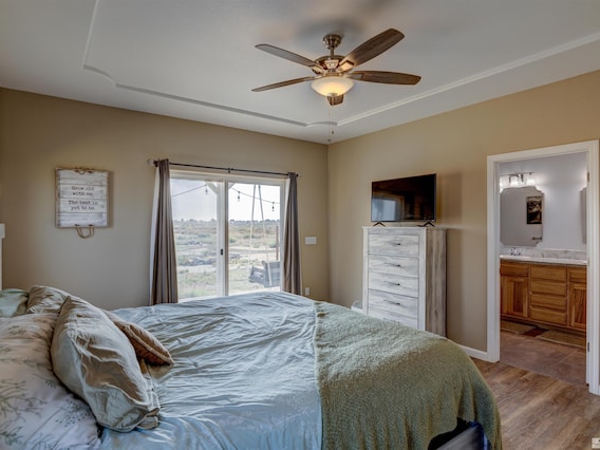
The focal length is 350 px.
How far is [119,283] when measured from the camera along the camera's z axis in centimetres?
378

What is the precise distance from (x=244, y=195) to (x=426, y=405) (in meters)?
3.67

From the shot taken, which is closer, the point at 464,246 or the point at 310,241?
the point at 464,246

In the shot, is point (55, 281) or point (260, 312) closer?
point (260, 312)

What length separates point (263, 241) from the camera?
4972 millimetres

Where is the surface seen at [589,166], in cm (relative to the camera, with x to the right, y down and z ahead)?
(248, -50, 300)

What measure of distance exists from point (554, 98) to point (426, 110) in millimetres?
1179

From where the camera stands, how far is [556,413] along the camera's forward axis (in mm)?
2661

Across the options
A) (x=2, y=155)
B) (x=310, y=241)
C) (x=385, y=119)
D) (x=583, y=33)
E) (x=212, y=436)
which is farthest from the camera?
(x=310, y=241)

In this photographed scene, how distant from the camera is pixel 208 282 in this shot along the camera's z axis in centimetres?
447

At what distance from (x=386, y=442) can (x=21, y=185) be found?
149 inches

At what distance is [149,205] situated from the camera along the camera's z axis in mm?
3980

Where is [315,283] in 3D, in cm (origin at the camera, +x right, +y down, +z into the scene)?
(24, 91, 542)

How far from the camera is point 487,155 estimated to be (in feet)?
12.0

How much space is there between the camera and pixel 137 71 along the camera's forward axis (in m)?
3.01

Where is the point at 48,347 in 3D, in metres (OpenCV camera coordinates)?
(-0.92, 0.45, 1.26)

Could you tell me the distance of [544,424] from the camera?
252cm

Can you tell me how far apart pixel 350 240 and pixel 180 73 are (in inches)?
127

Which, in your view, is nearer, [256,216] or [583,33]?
[583,33]

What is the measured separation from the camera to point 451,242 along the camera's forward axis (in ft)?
13.0

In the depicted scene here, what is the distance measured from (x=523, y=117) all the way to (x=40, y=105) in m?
4.73

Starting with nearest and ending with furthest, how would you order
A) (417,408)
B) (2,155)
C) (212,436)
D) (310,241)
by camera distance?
1. (212,436)
2. (417,408)
3. (2,155)
4. (310,241)

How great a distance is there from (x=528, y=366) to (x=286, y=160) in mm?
3815
